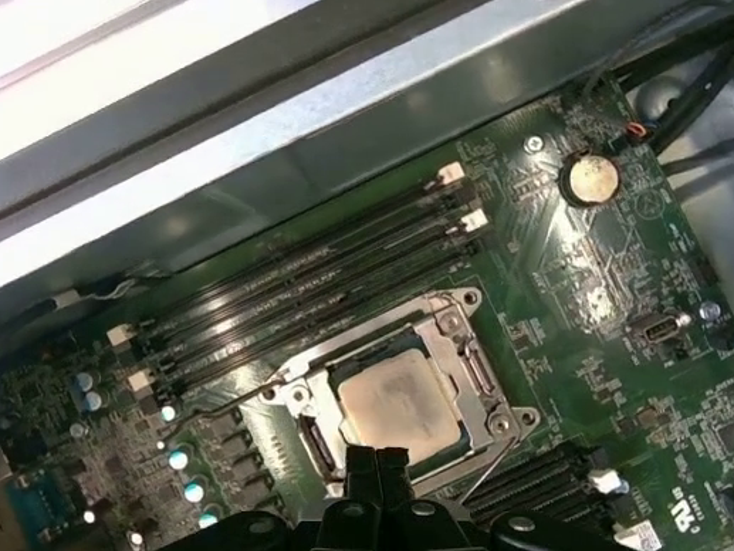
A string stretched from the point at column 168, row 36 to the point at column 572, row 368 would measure 23.7 cm.
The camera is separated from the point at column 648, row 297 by 24.1 cm.
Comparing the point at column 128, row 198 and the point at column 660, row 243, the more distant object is the point at column 660, row 243.
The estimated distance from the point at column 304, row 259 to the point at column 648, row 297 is 14.5 cm.
